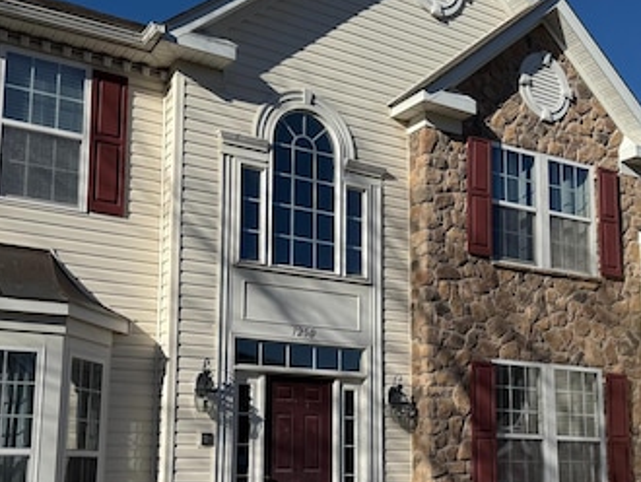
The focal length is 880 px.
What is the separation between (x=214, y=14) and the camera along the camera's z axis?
960 cm

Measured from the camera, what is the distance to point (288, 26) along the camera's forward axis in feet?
34.2

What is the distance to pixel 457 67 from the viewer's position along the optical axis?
35.8ft

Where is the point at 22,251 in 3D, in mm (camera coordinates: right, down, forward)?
(-2870, 111, 8574)

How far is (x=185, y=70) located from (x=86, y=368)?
3355 mm

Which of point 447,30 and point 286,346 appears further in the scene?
point 447,30

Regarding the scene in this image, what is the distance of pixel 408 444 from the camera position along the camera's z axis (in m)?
9.98

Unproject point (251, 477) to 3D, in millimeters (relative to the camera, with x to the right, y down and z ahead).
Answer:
(-714, 2438, 8954)

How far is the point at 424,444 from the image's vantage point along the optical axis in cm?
986

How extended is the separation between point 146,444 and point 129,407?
16.3 inches

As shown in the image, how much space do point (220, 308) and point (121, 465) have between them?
1869mm

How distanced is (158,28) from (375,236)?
330 centimetres

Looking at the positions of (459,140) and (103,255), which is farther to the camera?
(459,140)

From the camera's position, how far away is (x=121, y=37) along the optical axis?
367 inches

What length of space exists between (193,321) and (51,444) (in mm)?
1980

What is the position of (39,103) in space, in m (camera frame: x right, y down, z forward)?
(-2.83, -1.37, 9.11)

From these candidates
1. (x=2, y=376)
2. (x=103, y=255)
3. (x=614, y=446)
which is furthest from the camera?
(x=614, y=446)

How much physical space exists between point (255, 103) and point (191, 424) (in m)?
3.59

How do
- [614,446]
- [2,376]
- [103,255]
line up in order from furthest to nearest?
[614,446]
[103,255]
[2,376]

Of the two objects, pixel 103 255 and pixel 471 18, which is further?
pixel 471 18

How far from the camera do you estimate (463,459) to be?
9.95 metres

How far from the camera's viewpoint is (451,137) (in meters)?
11.0

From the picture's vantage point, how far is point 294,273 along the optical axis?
382 inches
